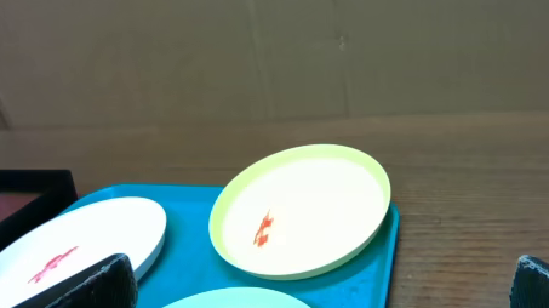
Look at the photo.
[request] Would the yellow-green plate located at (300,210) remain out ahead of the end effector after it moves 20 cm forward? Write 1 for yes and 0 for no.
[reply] 1
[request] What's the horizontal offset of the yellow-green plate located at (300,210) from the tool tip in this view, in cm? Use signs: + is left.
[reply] +2.4
